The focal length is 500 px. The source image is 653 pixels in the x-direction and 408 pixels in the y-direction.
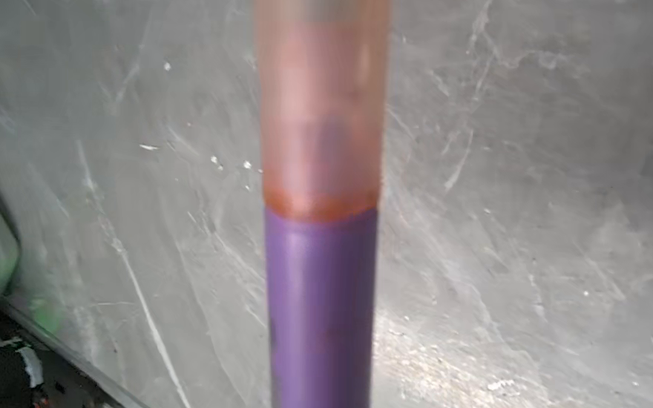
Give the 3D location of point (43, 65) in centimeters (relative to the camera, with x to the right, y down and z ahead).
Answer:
(-23.1, -10.4, 41.4)

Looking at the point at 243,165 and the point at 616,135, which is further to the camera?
the point at 243,165

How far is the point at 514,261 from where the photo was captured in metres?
0.22

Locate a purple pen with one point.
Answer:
(321, 371)

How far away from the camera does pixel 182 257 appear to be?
1.083ft

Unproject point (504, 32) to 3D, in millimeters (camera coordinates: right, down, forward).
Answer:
(74, -66, 221)

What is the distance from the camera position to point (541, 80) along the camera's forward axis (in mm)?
213

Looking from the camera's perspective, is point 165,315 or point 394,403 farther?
point 165,315

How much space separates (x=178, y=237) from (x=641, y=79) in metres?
0.26

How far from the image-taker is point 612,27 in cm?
20.0

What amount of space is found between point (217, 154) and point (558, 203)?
0.633 feet

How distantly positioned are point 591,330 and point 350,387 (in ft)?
0.57

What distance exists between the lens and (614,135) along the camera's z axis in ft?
0.65

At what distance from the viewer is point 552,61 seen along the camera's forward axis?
0.21 m

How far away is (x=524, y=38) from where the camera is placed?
217mm

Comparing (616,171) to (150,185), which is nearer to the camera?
(616,171)

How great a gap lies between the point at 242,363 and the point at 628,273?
0.21m

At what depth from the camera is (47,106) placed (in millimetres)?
413
